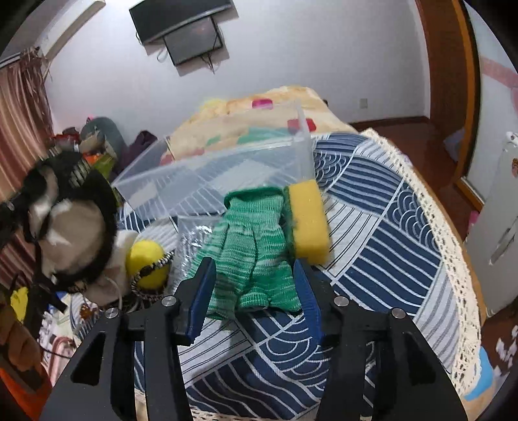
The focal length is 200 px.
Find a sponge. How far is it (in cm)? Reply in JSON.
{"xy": [308, 239], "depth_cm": 13.5}
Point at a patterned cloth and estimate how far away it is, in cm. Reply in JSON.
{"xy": [256, 364], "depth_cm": 9.9}
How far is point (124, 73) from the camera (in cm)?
109.9
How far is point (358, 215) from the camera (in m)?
0.17
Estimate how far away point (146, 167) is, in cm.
29.1
